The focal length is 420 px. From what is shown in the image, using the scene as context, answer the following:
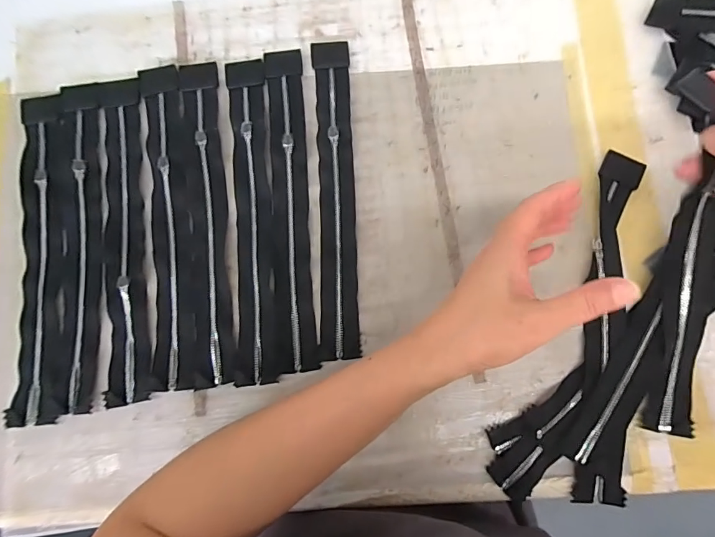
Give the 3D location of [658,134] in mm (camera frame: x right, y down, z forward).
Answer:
(270, -120, 360)

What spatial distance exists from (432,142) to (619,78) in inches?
7.36

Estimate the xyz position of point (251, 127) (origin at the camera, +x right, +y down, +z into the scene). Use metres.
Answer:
(-0.095, -0.128, 0.392)

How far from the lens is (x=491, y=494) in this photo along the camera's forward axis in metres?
0.319

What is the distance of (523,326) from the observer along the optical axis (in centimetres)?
22.6

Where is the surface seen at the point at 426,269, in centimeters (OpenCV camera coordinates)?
(6.0, 0.1, 36.0)

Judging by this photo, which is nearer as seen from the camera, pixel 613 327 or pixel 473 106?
pixel 613 327

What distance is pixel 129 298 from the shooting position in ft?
1.221

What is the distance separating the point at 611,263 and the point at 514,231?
137 mm

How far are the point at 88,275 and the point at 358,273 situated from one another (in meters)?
0.233

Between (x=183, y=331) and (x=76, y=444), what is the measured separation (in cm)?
11.4

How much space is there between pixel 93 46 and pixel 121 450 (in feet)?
1.200

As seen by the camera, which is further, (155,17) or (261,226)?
(155,17)

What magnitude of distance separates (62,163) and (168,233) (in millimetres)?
114

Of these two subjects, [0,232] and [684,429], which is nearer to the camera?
[684,429]

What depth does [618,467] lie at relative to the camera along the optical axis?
307mm

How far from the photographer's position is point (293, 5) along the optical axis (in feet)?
1.362

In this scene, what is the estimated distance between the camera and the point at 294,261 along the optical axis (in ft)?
1.209

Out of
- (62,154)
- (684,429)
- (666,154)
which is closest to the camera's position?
(684,429)

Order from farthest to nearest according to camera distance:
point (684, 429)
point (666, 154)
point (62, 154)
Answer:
point (62, 154) → point (666, 154) → point (684, 429)

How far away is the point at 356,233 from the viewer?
1.211 ft

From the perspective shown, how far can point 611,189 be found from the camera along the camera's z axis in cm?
35.2

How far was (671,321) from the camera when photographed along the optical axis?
0.318 m
